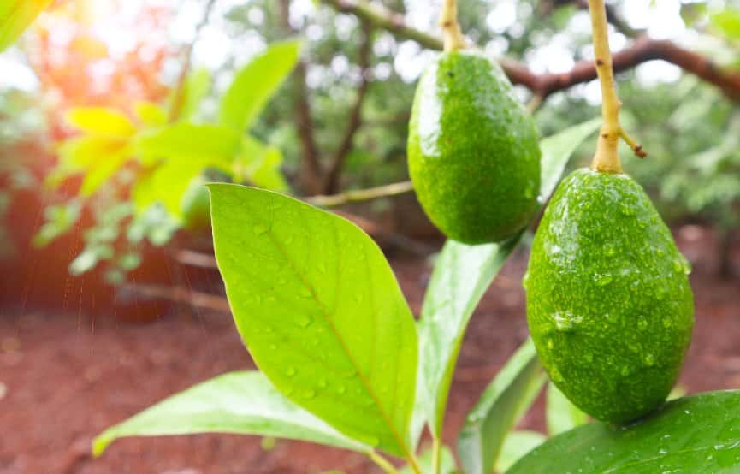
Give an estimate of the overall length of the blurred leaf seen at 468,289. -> I'd guess 20.0 cm.
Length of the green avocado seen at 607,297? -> Best guess, 10.0 cm.
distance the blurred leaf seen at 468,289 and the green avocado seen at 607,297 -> roughly 12.7 cm
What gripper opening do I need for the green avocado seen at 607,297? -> About 6.4 cm.
